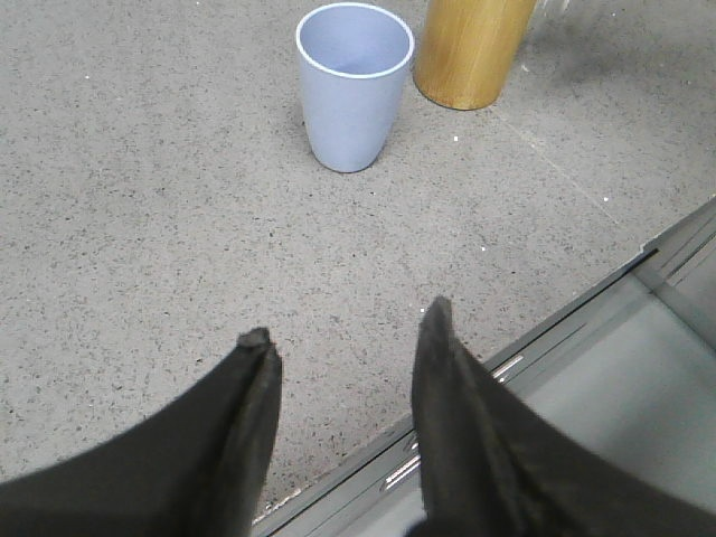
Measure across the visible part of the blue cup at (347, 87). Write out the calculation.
Real size ≈ 6.7 cm
Endpoints: (301, 87), (402, 87)
Size in pixels = 402 − 301 = 101 px
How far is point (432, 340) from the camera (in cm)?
11.5
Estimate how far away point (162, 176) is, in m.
0.420
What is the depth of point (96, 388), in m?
0.327
